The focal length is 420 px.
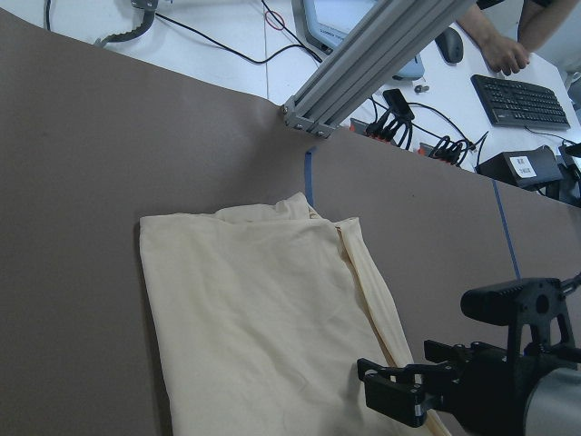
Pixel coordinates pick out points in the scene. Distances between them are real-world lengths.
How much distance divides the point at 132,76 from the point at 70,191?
5.80 inches

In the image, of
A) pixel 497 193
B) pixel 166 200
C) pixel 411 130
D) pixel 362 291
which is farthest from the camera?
pixel 497 193

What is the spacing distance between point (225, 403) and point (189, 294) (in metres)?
0.099

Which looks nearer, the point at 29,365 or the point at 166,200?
the point at 29,365

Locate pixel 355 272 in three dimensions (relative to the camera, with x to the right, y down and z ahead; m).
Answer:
(0.076, 0.062, 0.497)

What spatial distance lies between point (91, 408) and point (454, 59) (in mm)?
1085

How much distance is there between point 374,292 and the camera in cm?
49.8

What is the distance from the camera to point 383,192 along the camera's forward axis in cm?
58.1

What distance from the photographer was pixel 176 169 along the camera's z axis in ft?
1.396

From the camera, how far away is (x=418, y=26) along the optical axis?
390mm

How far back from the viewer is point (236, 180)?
1.505ft

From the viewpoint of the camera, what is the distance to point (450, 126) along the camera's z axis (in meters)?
0.949

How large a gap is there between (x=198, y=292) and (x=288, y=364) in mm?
112

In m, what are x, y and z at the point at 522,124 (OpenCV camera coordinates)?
(0.622, -0.257, 1.132)

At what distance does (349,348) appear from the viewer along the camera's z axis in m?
0.449

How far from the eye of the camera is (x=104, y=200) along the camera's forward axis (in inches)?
14.79

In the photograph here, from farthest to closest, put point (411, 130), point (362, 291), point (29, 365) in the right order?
1. point (411, 130)
2. point (362, 291)
3. point (29, 365)

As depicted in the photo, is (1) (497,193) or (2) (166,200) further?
(1) (497,193)

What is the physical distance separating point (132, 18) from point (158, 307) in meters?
0.449

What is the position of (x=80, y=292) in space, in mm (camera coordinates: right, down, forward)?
(-168, 58, 337)

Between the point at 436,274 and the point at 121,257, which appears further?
the point at 436,274

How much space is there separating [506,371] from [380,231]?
274 mm

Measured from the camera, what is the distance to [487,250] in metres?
0.661
